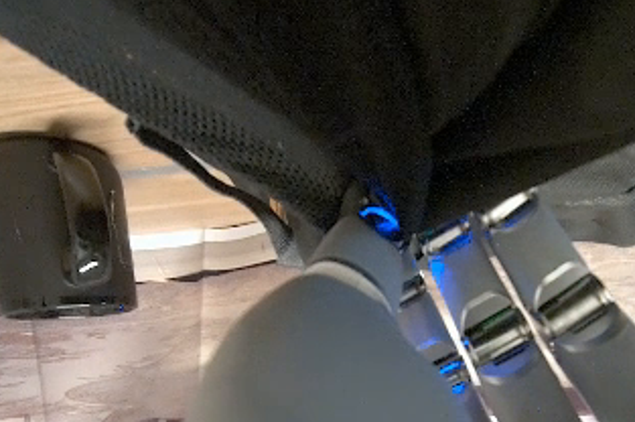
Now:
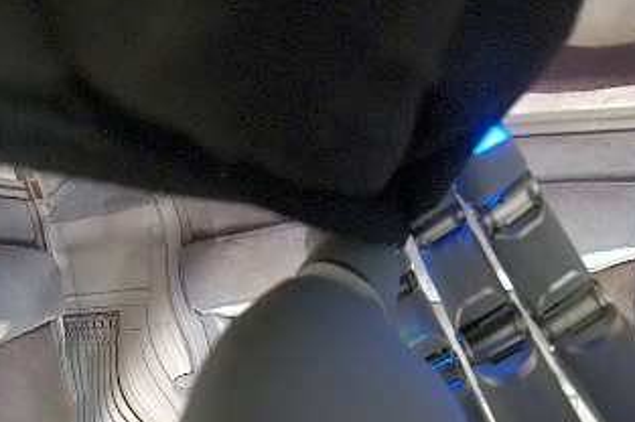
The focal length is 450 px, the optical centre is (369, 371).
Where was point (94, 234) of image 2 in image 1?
out of view
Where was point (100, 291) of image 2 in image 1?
out of view
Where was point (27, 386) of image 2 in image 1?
out of view
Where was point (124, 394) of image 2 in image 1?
out of view
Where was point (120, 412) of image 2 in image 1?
out of view
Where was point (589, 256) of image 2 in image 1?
out of view
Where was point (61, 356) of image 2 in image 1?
out of view
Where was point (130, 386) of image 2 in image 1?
out of view
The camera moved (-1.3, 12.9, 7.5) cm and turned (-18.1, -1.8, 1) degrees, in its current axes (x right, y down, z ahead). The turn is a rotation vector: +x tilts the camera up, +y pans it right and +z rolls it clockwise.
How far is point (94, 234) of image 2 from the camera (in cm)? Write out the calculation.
Match in image 1: out of view, so can't triangulate
Depth by eye ≈ 55.8 cm
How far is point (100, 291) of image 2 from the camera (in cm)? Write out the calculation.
Match in image 1: out of view, so can't triangulate
Depth by eye ≈ 57.0 cm
